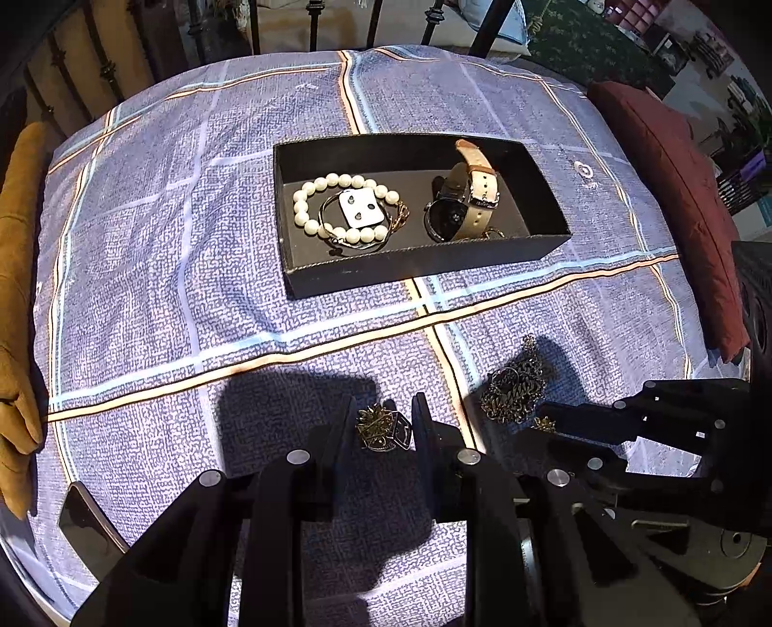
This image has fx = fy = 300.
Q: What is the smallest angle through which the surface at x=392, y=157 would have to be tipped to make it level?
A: 85°
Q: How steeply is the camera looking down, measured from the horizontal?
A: 67°
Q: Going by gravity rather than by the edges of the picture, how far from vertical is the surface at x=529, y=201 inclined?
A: 1°
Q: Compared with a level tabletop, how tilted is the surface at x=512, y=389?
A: 11°
